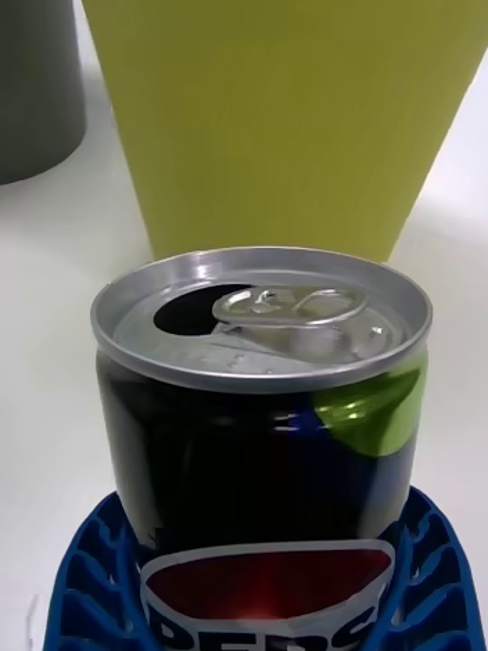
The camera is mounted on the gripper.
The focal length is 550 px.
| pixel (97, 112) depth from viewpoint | 19.6 inches |
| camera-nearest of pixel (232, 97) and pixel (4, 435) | pixel (232, 97) |
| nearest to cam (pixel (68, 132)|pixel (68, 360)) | pixel (68, 360) |
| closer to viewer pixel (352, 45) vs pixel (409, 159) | pixel (352, 45) |
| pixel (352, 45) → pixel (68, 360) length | 9.4 inches |
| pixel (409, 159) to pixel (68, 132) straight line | 12.2 inches |
